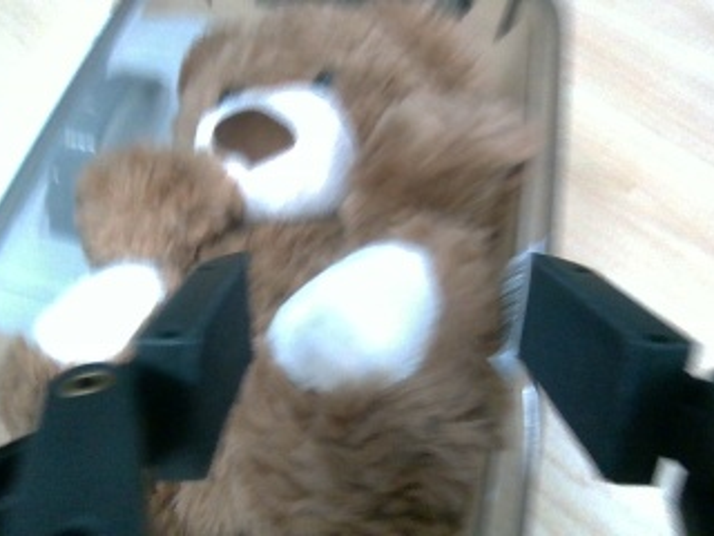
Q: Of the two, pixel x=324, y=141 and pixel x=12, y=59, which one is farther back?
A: Pixel x=12, y=59
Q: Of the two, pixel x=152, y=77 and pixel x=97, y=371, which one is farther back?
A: Pixel x=152, y=77
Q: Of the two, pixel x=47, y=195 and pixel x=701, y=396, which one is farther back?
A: Pixel x=47, y=195
